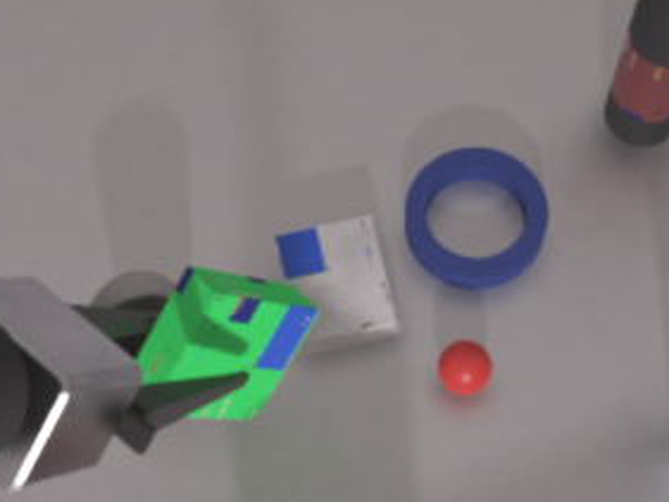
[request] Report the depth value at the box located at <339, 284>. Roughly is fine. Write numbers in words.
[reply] eight hundred sixty-nine millimetres
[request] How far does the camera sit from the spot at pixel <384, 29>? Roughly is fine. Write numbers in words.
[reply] nine hundred eighty-four millimetres
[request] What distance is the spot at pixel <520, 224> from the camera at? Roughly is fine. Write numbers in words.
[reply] nine hundred nine millimetres
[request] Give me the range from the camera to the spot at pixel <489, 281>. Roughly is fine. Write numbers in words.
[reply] eight hundred seventy-eight millimetres
